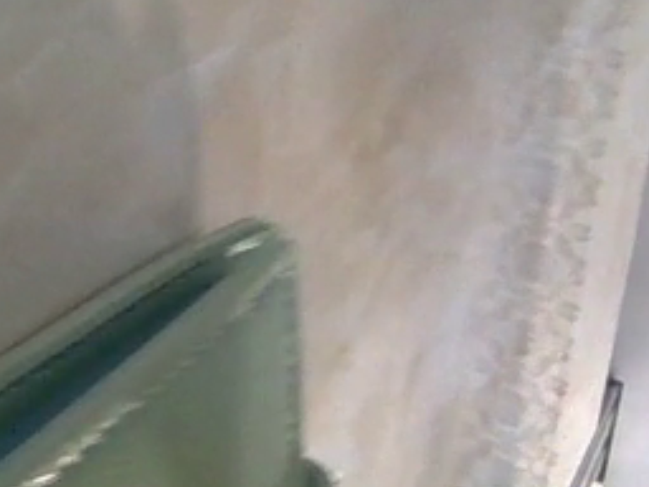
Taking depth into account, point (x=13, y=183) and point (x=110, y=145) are 0.016m apart.
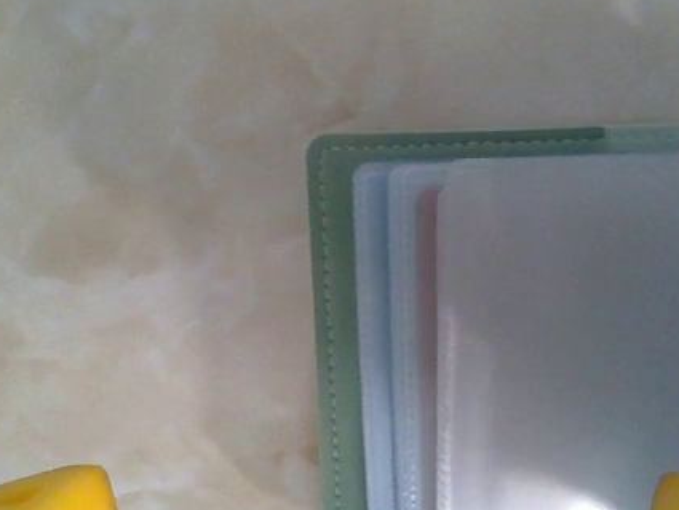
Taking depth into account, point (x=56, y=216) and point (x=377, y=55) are 0.083m apart.
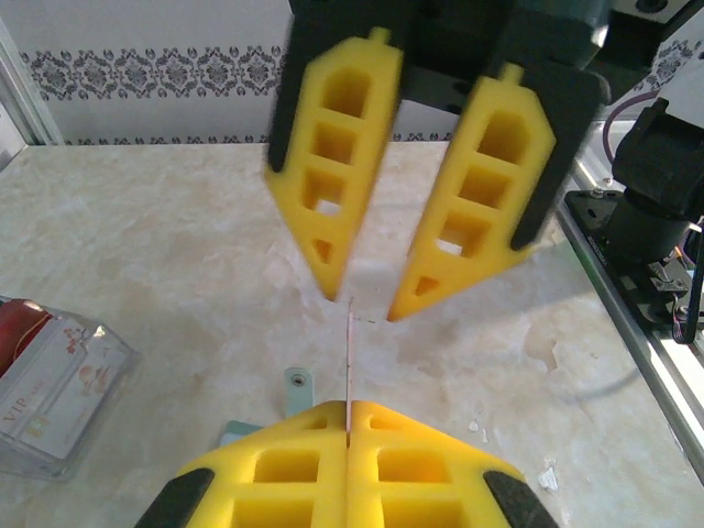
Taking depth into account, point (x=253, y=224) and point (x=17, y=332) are 0.242m apart.
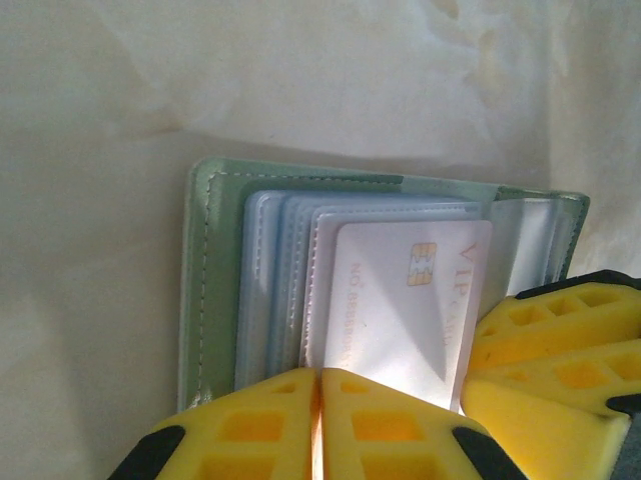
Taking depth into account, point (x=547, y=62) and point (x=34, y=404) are 0.180m apart.
